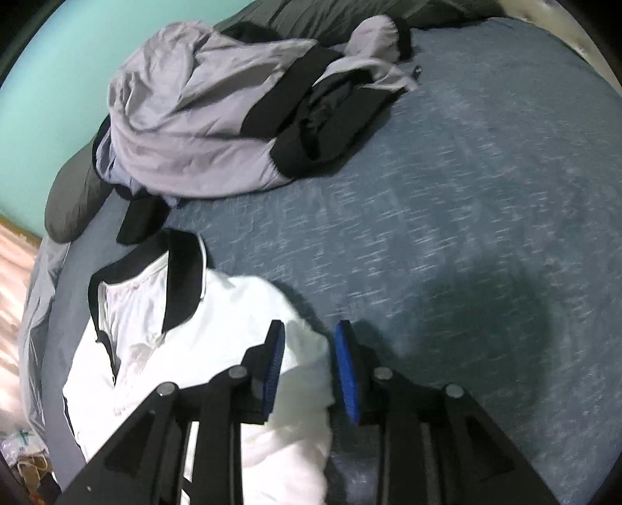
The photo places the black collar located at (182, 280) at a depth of 19.5 cm.
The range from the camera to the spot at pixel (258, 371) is 8.5 cm.
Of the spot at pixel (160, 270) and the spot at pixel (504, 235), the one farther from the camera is the spot at pixel (160, 270).
